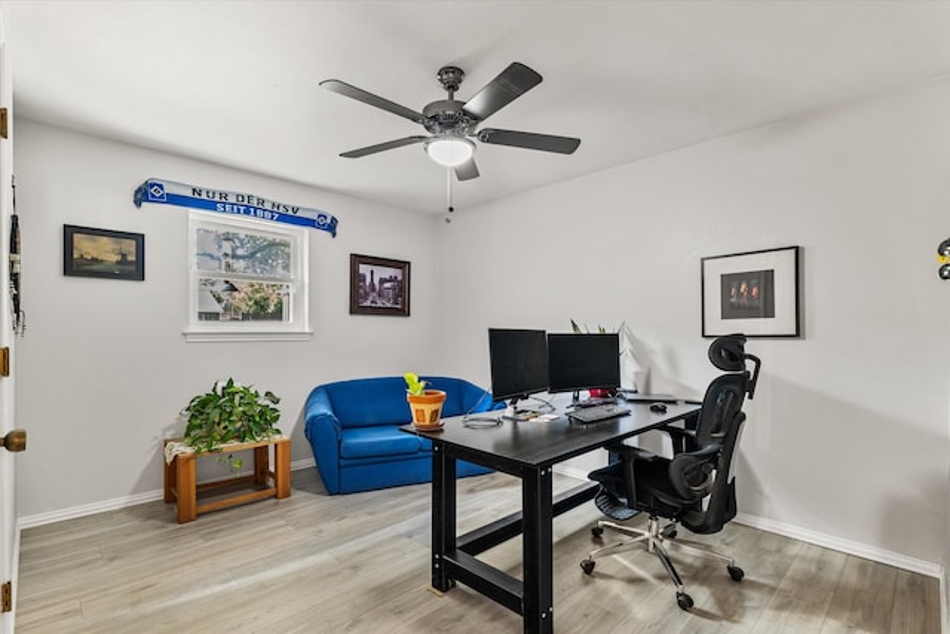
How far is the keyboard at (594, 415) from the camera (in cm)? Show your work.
Endpoints: (568, 417), (630, 409)
True span ~ 35.7 cm
Span in pixels = sqrt((630 - 568)**2 + (417 - 409)**2) = 63 px
Focal length ~ 470 px
Distance = focal length * true span / span in pixels = 470 * 35.7 / 63 = 266.3 cm
